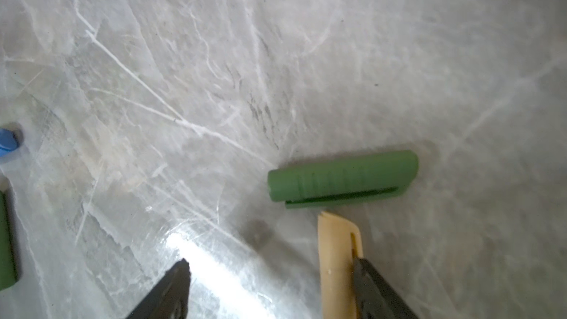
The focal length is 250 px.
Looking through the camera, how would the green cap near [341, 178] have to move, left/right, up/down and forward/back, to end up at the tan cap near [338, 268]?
left: 0.2 centimetres / down: 3.3 centimetres / back: 0.2 centimetres

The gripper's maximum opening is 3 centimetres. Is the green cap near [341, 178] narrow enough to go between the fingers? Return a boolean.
true

